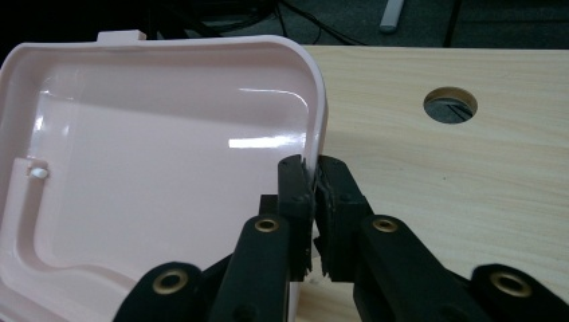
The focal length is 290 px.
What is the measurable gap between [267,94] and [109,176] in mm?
124

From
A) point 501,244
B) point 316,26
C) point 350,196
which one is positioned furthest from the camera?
point 316,26

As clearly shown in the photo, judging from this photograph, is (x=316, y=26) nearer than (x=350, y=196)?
No

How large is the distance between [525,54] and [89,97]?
41.3 cm

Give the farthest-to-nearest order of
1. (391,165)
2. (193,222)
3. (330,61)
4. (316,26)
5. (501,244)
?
(316,26) → (330,61) → (391,165) → (501,244) → (193,222)

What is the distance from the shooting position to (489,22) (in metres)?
1.162

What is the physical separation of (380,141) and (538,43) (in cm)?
119.9

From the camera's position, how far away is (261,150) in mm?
162

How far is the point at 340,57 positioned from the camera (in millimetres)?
378

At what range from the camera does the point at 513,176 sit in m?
0.249

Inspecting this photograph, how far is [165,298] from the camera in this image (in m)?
0.052

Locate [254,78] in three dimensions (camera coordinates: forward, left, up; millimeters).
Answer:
(160, 16, 45)

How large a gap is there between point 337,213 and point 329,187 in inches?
0.45

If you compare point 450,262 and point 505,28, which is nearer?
point 450,262

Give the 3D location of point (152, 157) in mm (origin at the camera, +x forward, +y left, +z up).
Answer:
(186, 84, 2)

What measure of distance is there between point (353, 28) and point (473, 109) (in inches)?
47.32

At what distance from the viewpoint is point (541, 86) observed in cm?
28.4

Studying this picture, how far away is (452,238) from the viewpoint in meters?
0.238

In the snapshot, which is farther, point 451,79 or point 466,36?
point 466,36

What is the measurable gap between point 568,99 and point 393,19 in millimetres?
1160

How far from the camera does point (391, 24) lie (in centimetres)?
125.1

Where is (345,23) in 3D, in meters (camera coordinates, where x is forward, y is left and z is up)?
(1.385, -0.293, 0.654)

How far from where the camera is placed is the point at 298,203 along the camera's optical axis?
0.076m
